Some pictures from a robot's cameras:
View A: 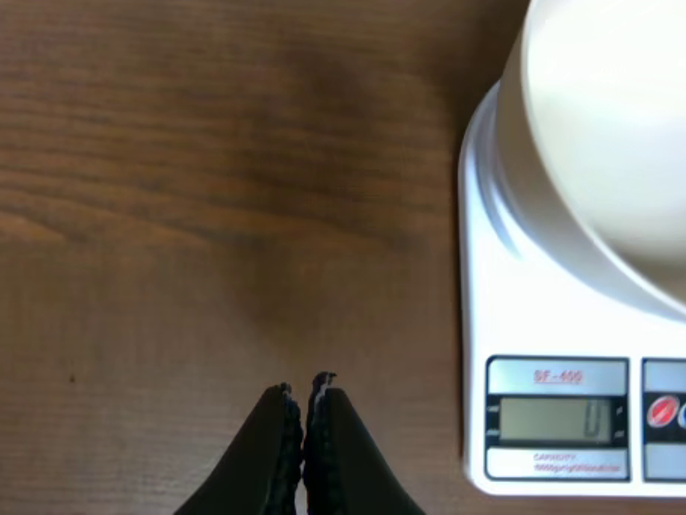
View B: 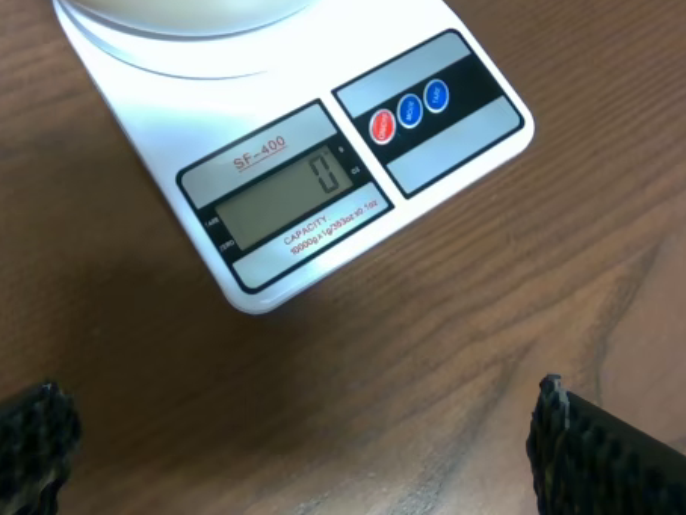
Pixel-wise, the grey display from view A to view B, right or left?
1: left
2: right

1

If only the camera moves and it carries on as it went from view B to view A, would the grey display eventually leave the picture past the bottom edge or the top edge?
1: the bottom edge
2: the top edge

1

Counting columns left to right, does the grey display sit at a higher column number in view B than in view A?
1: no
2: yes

1

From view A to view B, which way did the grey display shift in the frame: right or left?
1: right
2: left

2

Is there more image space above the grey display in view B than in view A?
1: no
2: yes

1

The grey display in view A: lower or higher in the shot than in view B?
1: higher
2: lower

2

